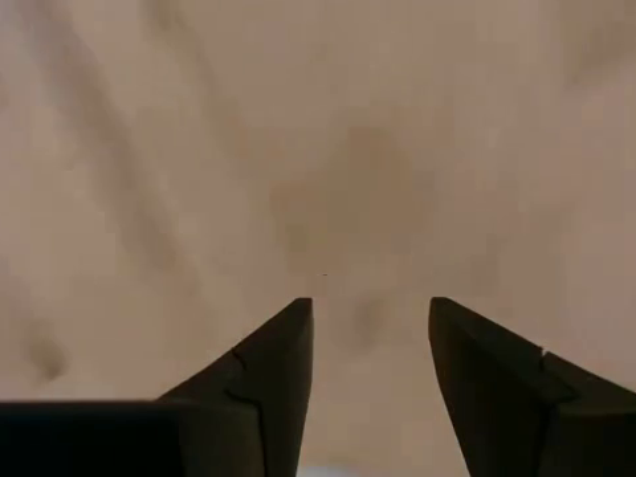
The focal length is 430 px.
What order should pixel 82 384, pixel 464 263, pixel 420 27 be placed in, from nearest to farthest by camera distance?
pixel 420 27 < pixel 464 263 < pixel 82 384

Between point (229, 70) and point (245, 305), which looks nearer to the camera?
point (229, 70)

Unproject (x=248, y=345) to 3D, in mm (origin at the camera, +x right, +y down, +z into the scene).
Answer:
(-12, 19, 77)

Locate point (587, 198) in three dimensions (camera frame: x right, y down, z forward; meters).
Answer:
(0.117, -0.017, 0.180)

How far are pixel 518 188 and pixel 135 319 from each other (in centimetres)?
19.2

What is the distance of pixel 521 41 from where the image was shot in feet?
0.55

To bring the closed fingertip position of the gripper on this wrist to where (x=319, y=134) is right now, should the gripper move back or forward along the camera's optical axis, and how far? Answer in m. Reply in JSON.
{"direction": "forward", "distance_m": 0.077}

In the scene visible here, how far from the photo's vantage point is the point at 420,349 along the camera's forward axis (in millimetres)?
204

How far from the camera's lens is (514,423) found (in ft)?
0.21

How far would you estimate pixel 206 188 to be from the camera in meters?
0.20

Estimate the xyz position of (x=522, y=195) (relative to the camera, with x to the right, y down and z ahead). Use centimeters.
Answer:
(8.9, -1.9, 18.2)

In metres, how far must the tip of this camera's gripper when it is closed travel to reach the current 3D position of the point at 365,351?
0.10

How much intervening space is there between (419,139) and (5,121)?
18.9 centimetres

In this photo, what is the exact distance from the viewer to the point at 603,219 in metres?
0.18

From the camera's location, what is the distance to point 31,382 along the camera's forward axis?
0.23 metres

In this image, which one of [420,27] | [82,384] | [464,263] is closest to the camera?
[420,27]

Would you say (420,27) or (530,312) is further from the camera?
(530,312)

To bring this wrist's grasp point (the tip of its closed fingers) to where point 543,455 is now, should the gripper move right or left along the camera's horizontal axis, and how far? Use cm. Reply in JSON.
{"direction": "right", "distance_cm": 1.8}

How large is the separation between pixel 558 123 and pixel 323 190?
10.3 centimetres

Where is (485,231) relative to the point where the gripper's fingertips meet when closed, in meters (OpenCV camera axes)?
(0.061, -0.022, 0.079)

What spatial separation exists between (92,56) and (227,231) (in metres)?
0.10

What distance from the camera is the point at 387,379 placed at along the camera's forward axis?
209mm

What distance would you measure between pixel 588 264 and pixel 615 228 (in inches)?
0.74

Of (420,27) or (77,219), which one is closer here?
(420,27)

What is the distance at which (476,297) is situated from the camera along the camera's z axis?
0.20 meters

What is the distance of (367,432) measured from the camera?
217 millimetres
